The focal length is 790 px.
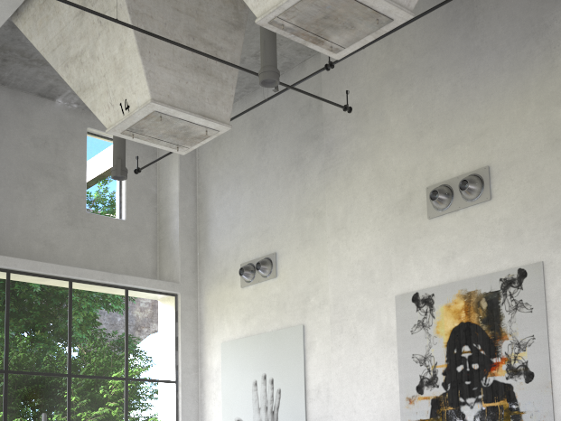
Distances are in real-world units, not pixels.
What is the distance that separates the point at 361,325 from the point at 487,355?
2.30m

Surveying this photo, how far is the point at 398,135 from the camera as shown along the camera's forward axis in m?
12.0

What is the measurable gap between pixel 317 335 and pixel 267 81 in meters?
5.33

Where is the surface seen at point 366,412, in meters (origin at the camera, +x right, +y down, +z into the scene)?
(1.26, 2.93, 11.32)

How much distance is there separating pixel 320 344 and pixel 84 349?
2247 cm

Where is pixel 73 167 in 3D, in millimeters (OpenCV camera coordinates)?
(-4010, -804, 15807)

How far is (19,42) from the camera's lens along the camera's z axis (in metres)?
14.0

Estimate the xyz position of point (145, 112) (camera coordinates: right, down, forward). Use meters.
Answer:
(-1.64, -1.17, 10.07)

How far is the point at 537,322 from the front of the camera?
9.51m

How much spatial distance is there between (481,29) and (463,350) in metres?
4.31

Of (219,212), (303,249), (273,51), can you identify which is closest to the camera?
(273,51)

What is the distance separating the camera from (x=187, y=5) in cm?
1063

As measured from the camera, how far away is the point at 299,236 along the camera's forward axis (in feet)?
45.7

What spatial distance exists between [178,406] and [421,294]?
6.22m

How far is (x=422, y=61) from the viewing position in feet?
39.0

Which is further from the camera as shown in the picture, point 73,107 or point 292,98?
point 73,107

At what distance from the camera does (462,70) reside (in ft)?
37.1

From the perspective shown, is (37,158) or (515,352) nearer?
(515,352)

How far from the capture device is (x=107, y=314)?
1603 inches

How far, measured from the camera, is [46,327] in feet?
108

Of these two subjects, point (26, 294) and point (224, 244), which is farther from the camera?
point (26, 294)

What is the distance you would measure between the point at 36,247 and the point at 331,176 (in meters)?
5.78

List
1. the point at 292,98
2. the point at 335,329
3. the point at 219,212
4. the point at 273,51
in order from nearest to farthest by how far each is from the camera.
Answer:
the point at 273,51 < the point at 335,329 < the point at 292,98 < the point at 219,212
